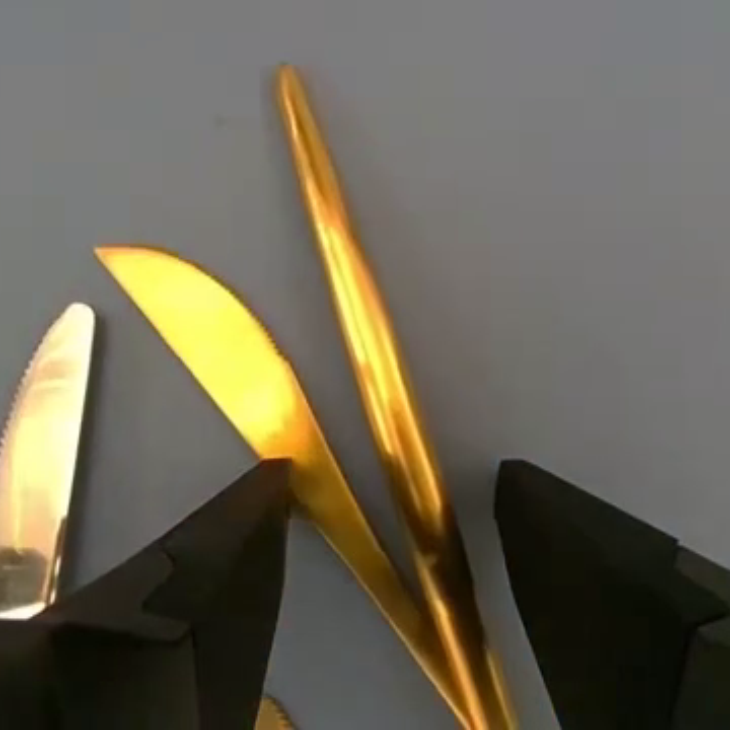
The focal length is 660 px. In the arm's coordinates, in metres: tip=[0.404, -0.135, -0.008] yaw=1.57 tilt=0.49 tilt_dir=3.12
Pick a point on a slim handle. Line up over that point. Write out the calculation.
Slim handle: pixel (366, 345)
Going straight down, the gripper lands at: (391, 486)
Offset right in the picture ~ -0.004 m
Offset up in the picture ~ 0.022 m
Picture right, in the arm's axes = (cos(yaw), sin(yaw)) = (cos(1.57), sin(1.57)) = (0.001, 1.000)
Picture up, in the arm's axes = (-sin(yaw), cos(yaw)) = (-1.000, 0.001)
Move = offset right * picture right + offset up * picture up = -0.004 * (0.001, 1.000) + 0.022 * (-1.000, 0.001) = (-0.022, -0.004) m
Target = tip + move = (0.404, -0.135) + (-0.022, -0.004) = (0.382, -0.139) m
Length of the move = sqrt((-0.022)**2 + (-0.004)**2) = 0.022 m
Lined up before the move (within 0.02 m)? 0.022 >= 0.02, so no
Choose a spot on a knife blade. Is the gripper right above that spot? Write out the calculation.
Knife blade: pixel (207, 351)
Going straight down, the gripper lands at: (391, 486)
Offset right in the picture ~ -0.030 m
Offset up in the picture ~ 0.022 m
Picture right, in the arm's axes = (cos(yaw), sin(yaw)) = (cos(1.57), sin(1.57)) = (0.001, 1.000)
Picture up, in the arm's axes = (-sin(yaw), cos(yaw)) = (-1.000, 0.001)
Move = offset right * picture right + offset up * picture up = -0.030 * (0.001, 1.000) + 0.022 * (-1.000, 0.001) = (-0.022, -0.030) m
Target = tip + move = (0.404, -0.135) + (-0.022, -0.030) = (0.382, -0.165) m
Length of the move = sqrt((-0.022)**2 + (-0.030)**2) = 0.037 m
Lined up (within 0.02 m)? 0.037 >= 0.02, so no
